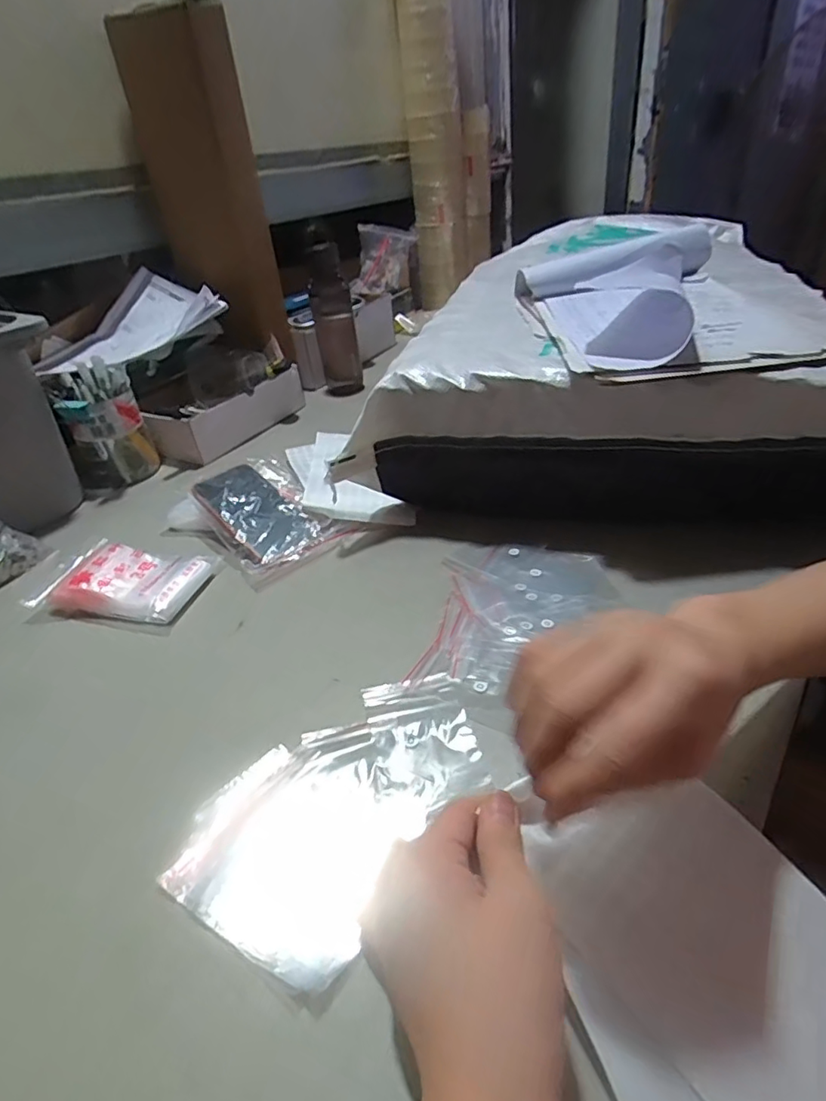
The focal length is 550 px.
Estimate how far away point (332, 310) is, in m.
0.893
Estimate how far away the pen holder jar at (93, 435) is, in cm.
73.8
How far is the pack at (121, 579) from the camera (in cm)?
54.9
